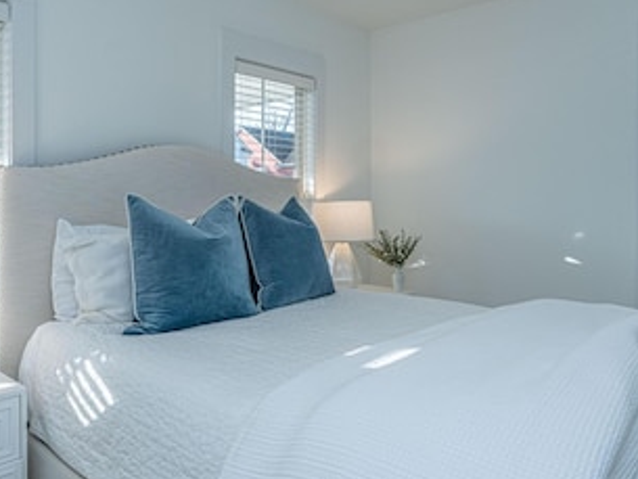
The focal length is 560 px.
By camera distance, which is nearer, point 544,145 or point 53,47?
point 53,47

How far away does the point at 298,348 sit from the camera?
1.84m

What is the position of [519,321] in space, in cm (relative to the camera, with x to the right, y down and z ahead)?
(64, 26, 181)

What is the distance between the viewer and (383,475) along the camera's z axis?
0.99m

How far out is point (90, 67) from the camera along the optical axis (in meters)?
2.65

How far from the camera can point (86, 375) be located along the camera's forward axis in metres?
1.85

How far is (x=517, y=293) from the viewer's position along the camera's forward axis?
3.70 m

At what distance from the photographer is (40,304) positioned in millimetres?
2359

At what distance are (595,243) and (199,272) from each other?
7.99 ft

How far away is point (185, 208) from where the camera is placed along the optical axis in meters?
2.88

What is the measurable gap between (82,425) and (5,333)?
29.2 inches

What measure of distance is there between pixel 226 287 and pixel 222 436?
976 millimetres

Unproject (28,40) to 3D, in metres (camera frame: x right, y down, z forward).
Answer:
(-1.27, -0.87, 2.41)

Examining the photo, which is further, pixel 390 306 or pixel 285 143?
pixel 285 143

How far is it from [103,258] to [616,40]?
305 centimetres

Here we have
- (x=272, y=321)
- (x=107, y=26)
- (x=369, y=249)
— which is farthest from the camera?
(x=369, y=249)

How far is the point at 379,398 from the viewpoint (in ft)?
3.84

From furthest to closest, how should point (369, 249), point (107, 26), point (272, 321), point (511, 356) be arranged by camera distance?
point (369, 249) > point (107, 26) > point (272, 321) > point (511, 356)

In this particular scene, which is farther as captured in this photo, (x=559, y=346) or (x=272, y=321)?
(x=272, y=321)

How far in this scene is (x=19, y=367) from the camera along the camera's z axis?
227 centimetres

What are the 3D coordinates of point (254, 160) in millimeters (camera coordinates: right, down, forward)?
(-413, -514, 3532)

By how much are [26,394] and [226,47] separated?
2162mm

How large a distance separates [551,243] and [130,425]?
282cm
